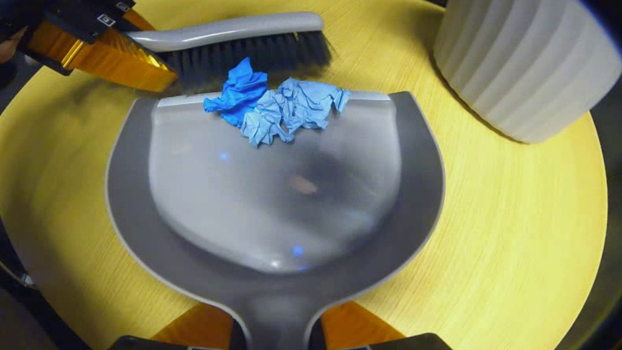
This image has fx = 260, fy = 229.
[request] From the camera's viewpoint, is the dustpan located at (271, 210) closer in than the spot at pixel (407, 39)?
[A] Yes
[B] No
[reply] A
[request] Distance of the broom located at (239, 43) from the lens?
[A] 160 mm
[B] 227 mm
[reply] A
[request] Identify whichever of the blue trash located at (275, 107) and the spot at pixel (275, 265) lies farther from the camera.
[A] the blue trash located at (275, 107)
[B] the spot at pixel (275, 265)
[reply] A
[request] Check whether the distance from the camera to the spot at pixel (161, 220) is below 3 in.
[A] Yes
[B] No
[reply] B
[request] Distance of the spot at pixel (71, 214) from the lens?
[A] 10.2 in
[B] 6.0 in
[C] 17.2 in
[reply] B
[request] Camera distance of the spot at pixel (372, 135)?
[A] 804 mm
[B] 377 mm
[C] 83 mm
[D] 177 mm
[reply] D
